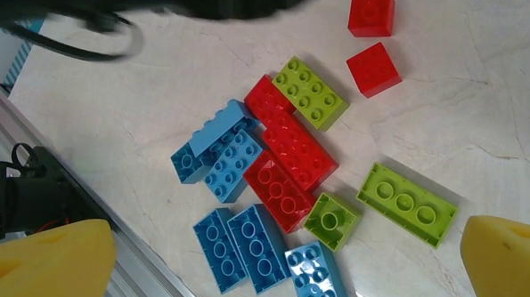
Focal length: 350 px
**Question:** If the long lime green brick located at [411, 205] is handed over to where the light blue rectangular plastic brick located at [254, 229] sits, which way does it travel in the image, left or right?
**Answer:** Left.

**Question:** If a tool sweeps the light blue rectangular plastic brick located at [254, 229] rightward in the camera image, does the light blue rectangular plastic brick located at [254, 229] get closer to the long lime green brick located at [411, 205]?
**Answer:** Yes.

